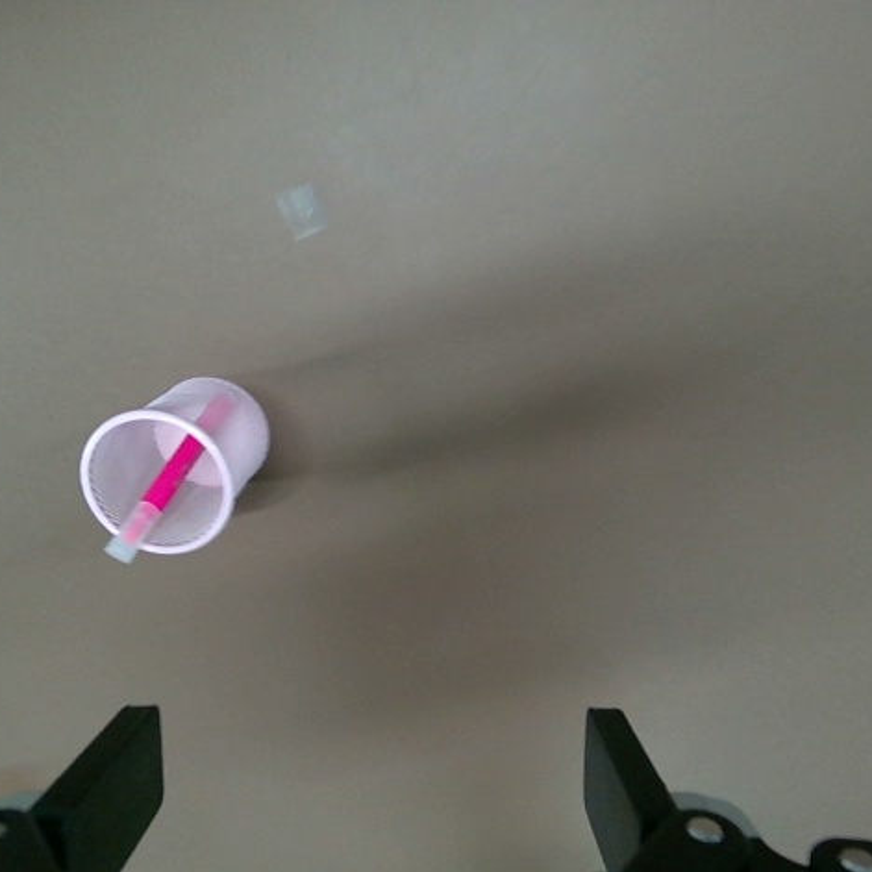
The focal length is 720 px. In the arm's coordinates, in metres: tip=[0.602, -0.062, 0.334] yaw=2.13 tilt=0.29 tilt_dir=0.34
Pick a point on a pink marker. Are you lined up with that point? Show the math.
Pink marker: pixel (123, 547)
Spot straight below the gripper: (438, 360)
Offset right in the picture ≈ -0.183 m
Offset up in the picture ≈ -0.086 m
Picture right, in the arm's axes = (cos(yaw), sin(yaw)) = (cos(2.13), sin(2.13)) = (-0.531, 0.848)
Picture up, in the arm's axes = (-sin(yaw), cos(yaw)) = (-0.848, -0.531)
Move = offset right × picture right + offset up × picture up = -0.183 × (-0.531, 0.848) + (-0.086) × (-0.848, -0.531) = (0.170, -0.110) m
Goal = tip + move = (0.602, -0.062) + (0.170, -0.110) = (0.772, -0.172) m
Distance to move = √(0.170² + (-0.110)²) = 0.202 m
Lined up (within 0.02 m)? 0.202 ≥ 0.02, so no
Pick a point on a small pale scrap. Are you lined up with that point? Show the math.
Small pale scrap: pixel (298, 204)
Spot straight below the gripper: (438, 360)
Offset right in the picture ≈ -0.087 m
Offset up in the picture ≈ 0.100 m
Picture right, in the arm's axes = (cos(yaw), sin(yaw)) = (cos(2.13), sin(2.13)) = (-0.531, 0.848)
Picture up, in the arm's axes = (-sin(yaw), cos(yaw)) = (-0.848, -0.531)
Move = offset right × picture right + offset up × picture up = -0.087 × (-0.531, 0.848) + 0.100 × (-0.848, -0.531) = (-0.039, -0.127) m
Goal = tip + move = (0.602, -0.062) + (-0.039, -0.127) = (0.563, -0.189) m
Distance to move = √((-0.039)² + (-0.127)²) = 0.133 m
Lined up (within 0.02 m)? 0.133 ≥ 0.02, so no
